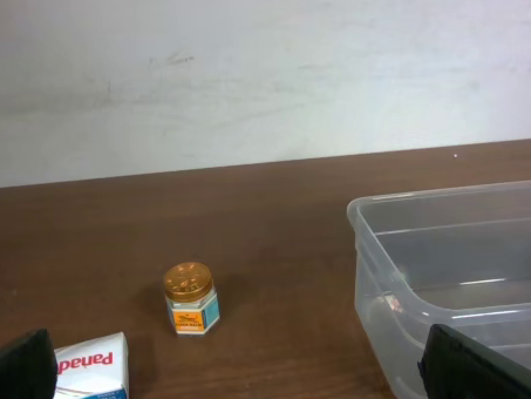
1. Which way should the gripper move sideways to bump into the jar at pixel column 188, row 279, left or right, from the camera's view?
Left.
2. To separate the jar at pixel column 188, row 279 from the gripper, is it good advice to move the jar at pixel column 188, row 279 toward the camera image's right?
No.
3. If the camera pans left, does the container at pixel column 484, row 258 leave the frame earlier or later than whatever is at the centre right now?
Earlier.
